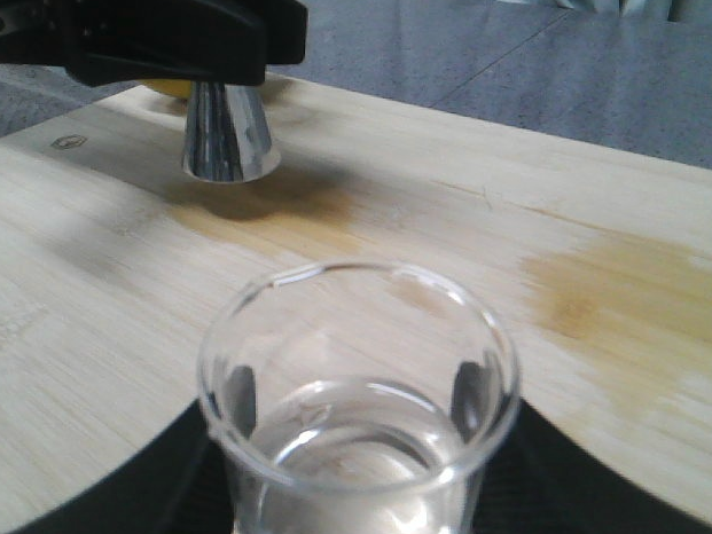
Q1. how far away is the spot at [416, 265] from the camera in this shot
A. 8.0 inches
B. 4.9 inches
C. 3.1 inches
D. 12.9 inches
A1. A

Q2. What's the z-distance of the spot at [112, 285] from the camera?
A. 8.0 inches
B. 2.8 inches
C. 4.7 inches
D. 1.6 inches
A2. A

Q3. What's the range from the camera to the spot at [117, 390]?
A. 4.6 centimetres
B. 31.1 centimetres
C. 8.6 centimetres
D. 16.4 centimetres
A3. D

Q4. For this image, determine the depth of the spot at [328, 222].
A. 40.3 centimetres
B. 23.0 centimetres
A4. B

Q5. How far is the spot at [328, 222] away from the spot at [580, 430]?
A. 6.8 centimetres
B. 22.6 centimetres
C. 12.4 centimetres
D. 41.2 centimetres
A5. C

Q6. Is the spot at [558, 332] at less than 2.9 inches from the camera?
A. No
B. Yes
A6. A

